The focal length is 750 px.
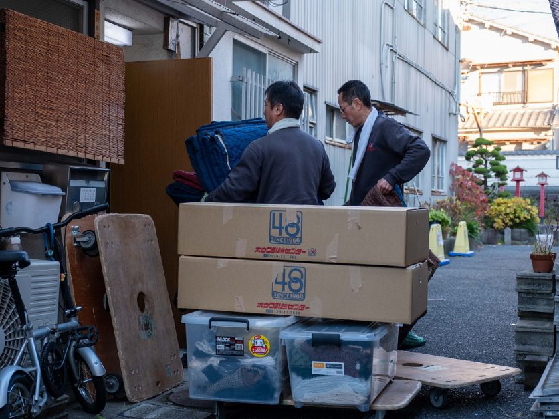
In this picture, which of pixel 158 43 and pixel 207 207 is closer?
pixel 207 207

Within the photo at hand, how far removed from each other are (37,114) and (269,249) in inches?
66.8

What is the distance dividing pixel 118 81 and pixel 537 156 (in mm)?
28664

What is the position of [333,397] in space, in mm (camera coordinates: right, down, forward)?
(277, 968, 3844)

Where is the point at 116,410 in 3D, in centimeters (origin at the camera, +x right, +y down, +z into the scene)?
(-94, 116, 429)

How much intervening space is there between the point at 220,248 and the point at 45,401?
121cm

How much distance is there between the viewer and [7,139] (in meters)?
4.29

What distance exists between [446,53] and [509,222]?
5171mm

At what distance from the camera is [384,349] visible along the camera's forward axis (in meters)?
4.03

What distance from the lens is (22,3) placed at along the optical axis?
4780mm

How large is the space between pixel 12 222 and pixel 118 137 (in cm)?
120

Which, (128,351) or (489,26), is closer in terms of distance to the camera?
(128,351)

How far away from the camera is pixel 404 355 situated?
197 inches

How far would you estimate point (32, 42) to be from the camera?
449 cm

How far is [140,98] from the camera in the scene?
597cm

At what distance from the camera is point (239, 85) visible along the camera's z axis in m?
7.39

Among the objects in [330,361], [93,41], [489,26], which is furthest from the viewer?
[489,26]

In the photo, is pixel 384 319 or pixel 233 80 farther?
pixel 233 80

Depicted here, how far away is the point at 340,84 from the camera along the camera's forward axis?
11.6m

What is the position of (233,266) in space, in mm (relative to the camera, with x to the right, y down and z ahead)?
(-257, 318, 4122)

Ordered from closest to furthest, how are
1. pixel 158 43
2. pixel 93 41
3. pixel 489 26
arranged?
pixel 93 41 → pixel 158 43 → pixel 489 26

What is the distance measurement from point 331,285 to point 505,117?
36184mm

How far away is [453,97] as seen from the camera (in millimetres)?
21109
